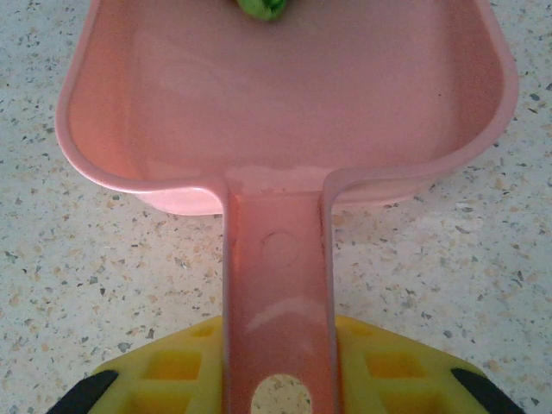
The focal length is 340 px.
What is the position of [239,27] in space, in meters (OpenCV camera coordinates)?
(-0.016, -0.078, 0.143)

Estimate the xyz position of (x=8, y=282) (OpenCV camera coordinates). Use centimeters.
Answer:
(-10.0, 2.7, 12.4)

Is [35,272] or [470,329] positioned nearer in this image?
[470,329]

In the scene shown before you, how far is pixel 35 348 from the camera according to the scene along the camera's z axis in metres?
0.115

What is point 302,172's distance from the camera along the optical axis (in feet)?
0.399

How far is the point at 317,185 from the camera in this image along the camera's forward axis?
119 mm

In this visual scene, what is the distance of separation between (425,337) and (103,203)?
12.3 cm

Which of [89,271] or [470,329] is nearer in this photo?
[470,329]

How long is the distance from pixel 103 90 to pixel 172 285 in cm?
7.4

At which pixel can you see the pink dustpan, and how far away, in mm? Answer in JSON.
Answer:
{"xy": [285, 95], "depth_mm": 132}

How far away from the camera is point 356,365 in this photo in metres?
0.069

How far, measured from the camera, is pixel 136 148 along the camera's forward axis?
0.128 metres

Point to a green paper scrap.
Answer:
(263, 6)

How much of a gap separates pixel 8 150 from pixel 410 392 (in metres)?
0.173

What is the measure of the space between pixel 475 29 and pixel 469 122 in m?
0.030

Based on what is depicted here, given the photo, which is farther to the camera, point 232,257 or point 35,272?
point 35,272

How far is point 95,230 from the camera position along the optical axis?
0.127 meters

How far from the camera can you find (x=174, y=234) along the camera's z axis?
0.401ft

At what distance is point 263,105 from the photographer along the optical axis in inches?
5.17
